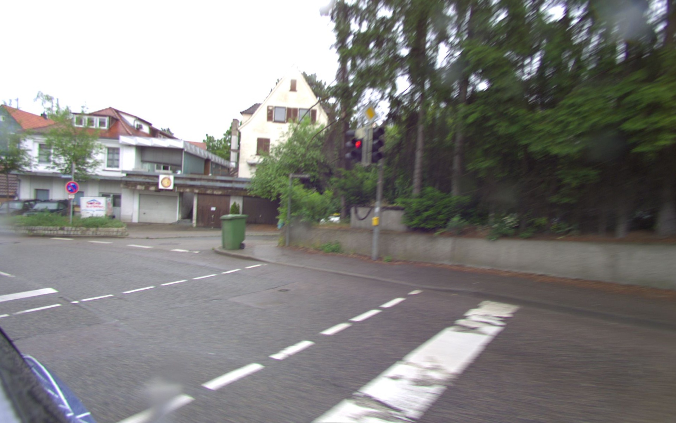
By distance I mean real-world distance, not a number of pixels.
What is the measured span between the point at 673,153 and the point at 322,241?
308 inches

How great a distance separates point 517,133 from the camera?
6.56 m

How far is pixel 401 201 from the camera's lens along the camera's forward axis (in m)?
10.7

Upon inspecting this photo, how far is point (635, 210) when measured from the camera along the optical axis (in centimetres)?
609

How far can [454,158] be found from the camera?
9.13 meters

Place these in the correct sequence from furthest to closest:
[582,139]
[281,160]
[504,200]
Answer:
1. [281,160]
2. [504,200]
3. [582,139]

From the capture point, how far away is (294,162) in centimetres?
2411

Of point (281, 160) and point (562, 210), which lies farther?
point (281, 160)

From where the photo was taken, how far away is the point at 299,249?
11157 mm

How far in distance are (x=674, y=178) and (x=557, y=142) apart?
196 centimetres

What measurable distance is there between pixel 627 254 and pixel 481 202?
3588 mm

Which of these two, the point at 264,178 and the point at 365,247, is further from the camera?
the point at 264,178

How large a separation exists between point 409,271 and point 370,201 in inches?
132

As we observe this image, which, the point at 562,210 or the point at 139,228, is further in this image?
the point at 139,228

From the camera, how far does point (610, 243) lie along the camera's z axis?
6207 mm

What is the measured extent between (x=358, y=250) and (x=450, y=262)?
2.63 meters

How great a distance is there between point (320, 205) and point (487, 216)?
200 inches

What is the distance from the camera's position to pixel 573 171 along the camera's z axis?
6980 mm

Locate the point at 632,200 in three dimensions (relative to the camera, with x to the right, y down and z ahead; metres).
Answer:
(5.29, -0.18, 6.21)

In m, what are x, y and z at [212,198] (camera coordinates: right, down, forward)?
(-9.44, -0.91, 27.51)

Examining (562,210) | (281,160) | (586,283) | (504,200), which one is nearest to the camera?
(586,283)

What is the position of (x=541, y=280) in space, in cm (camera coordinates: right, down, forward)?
(399, 130, 671)

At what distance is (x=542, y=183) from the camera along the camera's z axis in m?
6.83
